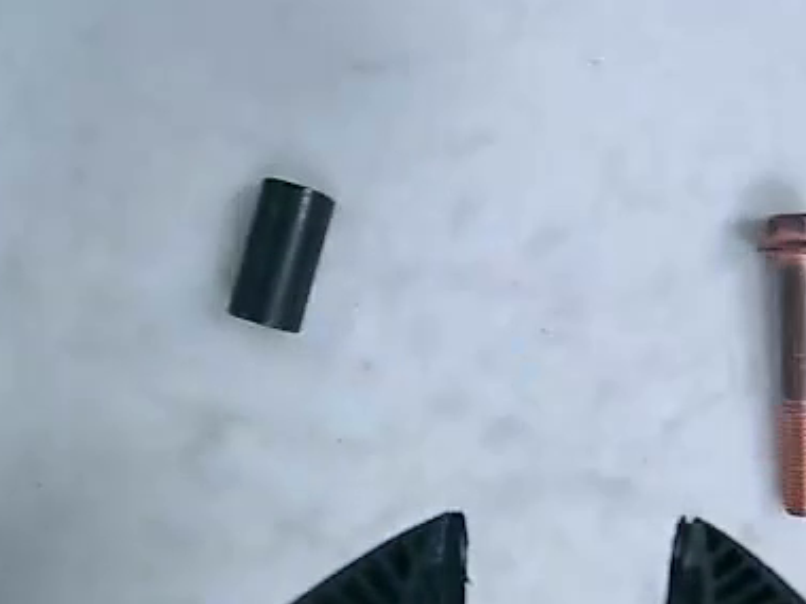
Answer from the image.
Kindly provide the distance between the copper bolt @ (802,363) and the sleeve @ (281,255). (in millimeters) It comes to 122 millimeters.
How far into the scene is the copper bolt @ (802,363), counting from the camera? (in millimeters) Looks like 222 millimeters.
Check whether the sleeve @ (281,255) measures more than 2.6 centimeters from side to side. no
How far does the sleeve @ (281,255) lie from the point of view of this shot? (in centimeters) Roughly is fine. The depth is 21 centimeters.
